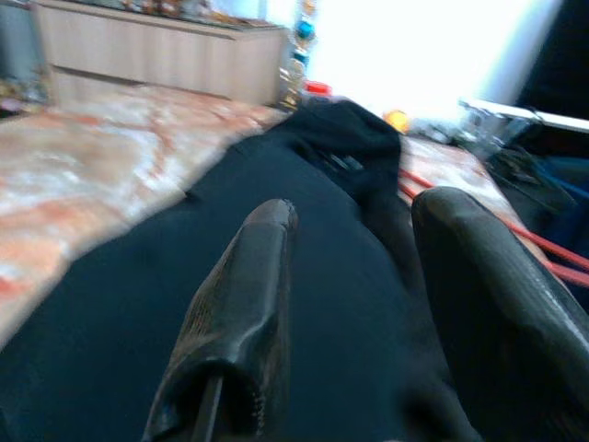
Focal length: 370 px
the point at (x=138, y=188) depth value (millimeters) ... 446
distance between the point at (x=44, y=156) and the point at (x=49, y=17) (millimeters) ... 689
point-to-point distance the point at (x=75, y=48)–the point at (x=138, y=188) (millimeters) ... 760
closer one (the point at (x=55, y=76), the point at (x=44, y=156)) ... point at (x=44, y=156)
